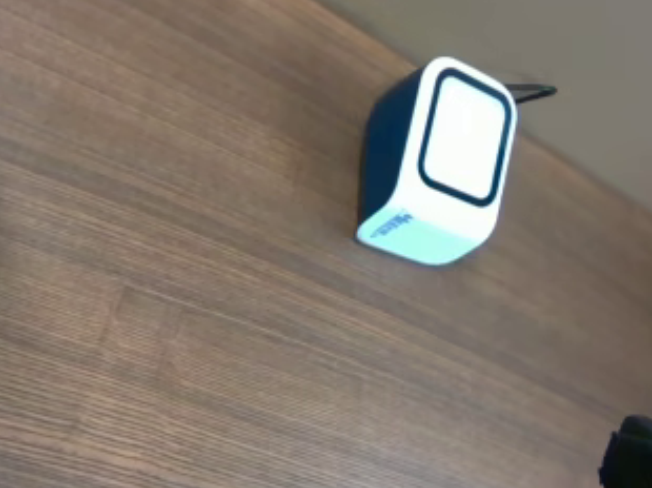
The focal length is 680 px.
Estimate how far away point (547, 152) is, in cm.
64.5
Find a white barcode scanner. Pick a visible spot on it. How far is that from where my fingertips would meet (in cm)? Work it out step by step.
Where the fingertips would meet: pixel (263, 455), depth ≈ 9.5 cm
White barcode scanner: pixel (444, 118), depth ≈ 45.6 cm
Ahead = object depth - fingertip depth = 45.6 - 9.5 = 36.1 cm
Right of the fingertips ≈ 11.8 cm
Down from the fingertips ≈ -9.7 cm
Total distance = sqrt(ahead^2 + right^2 + down^2) = sqrt(36.1^2 + 11.8^2 + (-9.7)^2) = 39.2 cm
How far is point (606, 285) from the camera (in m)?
0.621
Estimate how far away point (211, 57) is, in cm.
47.5
